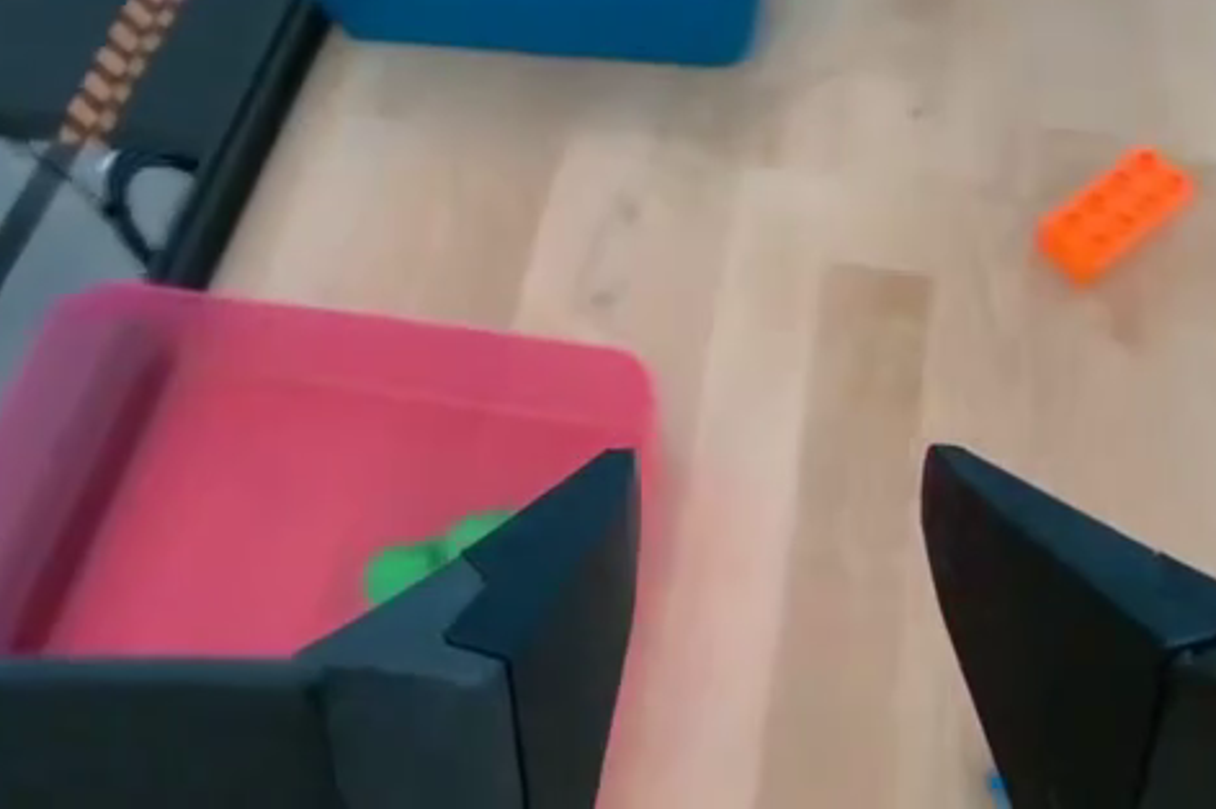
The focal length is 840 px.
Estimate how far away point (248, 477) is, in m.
0.373
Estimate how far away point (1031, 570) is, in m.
0.077
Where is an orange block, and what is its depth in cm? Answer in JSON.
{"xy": [1129, 202], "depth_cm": 36.7}
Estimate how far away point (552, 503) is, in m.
0.088
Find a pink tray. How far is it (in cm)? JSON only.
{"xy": [230, 439], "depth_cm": 38.1}
